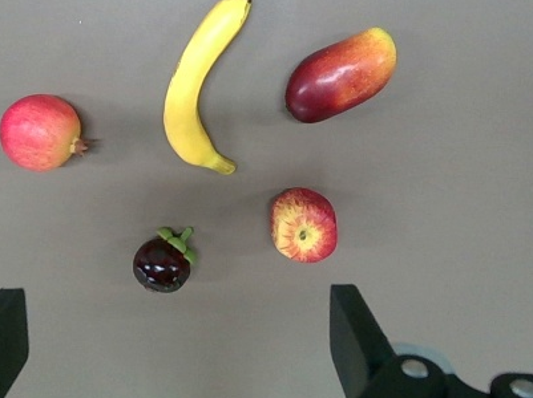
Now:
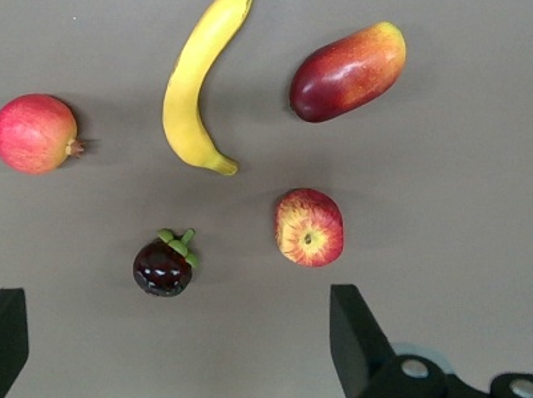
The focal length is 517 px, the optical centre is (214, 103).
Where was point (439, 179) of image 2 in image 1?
[428, 179]
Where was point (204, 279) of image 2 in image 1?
[202, 275]
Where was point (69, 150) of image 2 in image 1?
[73, 148]
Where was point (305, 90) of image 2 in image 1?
[300, 92]
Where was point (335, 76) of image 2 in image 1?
[329, 78]
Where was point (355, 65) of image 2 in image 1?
[348, 68]
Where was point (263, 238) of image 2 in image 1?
[260, 235]
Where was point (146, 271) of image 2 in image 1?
[146, 267]
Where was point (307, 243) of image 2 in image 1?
[302, 239]
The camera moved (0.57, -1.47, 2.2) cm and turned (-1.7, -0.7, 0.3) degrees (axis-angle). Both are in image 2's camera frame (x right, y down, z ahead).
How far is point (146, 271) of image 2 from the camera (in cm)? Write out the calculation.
In image 1: (146, 267)
Lens distortion: small
Corrected for the turn = (146, 267) rotated by (1.7, 0.7, -0.3) degrees = (154, 250)
Shift in y = 250 - 271 = -21 px
Pixels from centre = 250 - 103 = 147 px
Depth = (focal length · move down - pixels from centre · move ahead) / shift = (517 · (-1.47) - 147 · 2.2) / (-21) = (-759.99 - 323.4) / (-21) = -1083.39 / (-21) = 51.6 cm
